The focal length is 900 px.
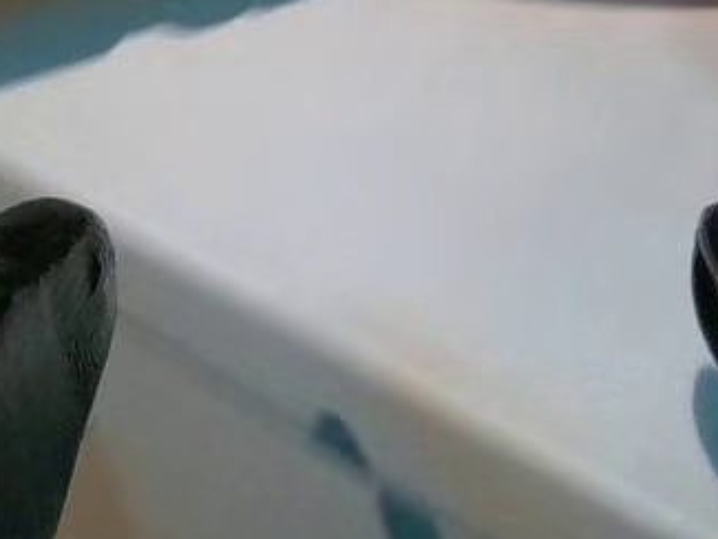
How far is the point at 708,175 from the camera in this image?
0.181 meters

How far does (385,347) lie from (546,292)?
3.1 centimetres

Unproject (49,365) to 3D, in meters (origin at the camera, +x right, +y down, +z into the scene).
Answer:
(-0.028, 0.009, 0.082)

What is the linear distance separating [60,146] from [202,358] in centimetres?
5.7

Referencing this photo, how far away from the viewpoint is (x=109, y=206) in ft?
0.599

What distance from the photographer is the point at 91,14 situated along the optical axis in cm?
23.9

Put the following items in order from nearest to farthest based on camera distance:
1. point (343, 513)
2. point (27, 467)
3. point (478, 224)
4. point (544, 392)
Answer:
point (27, 467) < point (544, 392) < point (478, 224) < point (343, 513)

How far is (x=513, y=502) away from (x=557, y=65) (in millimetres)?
112

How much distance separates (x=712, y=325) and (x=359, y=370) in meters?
0.067

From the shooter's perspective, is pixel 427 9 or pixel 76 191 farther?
pixel 427 9

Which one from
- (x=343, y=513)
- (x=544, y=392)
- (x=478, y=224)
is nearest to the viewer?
(x=544, y=392)

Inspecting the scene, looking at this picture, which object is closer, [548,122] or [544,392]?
[544,392]

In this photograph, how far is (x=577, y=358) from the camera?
0.493 feet

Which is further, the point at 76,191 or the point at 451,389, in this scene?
the point at 76,191

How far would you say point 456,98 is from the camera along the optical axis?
0.675ft

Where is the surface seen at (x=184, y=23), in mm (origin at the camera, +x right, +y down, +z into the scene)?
(-47, -66, 233)

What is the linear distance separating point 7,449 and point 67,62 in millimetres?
169

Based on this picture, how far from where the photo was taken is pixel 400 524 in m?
0.208

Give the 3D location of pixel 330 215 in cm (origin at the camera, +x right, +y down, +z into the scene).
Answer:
(-0.6, -1.1, 17.8)

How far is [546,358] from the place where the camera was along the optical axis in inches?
5.93

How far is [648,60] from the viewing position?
0.703 feet

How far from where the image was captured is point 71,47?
22.7cm

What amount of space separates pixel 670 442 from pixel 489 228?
53 mm
